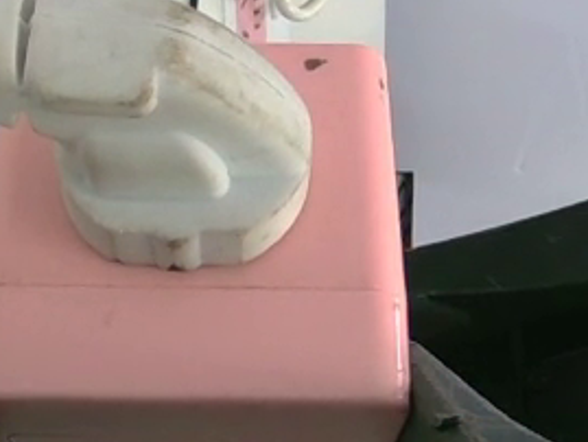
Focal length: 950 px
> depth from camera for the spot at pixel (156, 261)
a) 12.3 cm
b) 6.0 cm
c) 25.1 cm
a
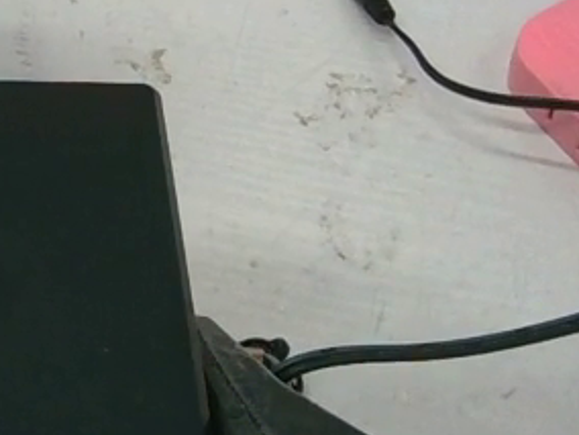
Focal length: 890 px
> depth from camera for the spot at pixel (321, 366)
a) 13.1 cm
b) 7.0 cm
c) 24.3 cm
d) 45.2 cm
c
